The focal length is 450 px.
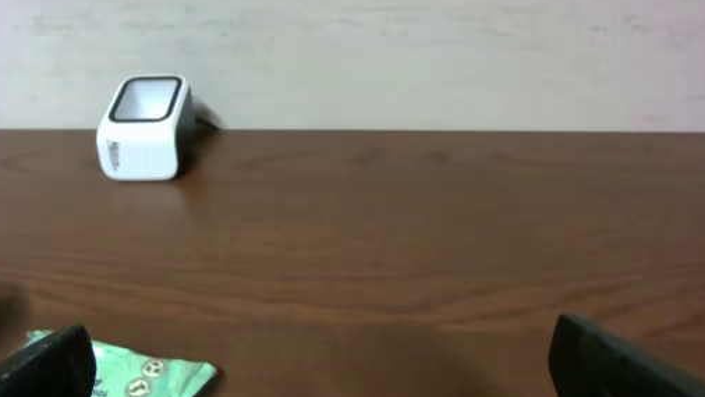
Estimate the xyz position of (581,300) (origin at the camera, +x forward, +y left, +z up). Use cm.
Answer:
(34.5, -16.7, -7.5)

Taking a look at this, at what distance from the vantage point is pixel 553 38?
1.772 ft

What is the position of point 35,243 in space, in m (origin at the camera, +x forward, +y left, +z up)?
(0.388, 0.290, -0.041)

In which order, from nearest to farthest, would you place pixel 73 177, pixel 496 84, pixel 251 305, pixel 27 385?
pixel 27 385 < pixel 251 305 < pixel 73 177 < pixel 496 84

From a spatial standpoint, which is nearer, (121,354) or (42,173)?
(121,354)

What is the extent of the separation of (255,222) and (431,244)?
0.16m

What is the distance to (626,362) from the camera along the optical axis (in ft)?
0.26

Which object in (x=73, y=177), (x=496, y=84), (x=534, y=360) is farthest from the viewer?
(x=496, y=84)

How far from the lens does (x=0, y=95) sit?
588 millimetres

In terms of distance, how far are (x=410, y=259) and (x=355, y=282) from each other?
5.3cm

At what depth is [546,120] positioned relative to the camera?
1.940 feet

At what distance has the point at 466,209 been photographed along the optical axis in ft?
1.46

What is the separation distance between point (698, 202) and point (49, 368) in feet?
1.79

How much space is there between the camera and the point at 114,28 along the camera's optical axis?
54.0cm

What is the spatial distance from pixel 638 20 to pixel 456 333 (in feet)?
1.45

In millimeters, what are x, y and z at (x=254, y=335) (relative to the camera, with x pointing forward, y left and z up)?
(307, 68, -94)

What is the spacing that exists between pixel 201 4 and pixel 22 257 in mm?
341

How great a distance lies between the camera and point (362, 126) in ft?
1.97

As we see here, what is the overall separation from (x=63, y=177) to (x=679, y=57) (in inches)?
28.52

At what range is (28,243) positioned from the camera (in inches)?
15.27

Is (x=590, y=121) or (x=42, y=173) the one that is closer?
(x=42, y=173)

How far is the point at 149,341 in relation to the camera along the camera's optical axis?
0.30 m
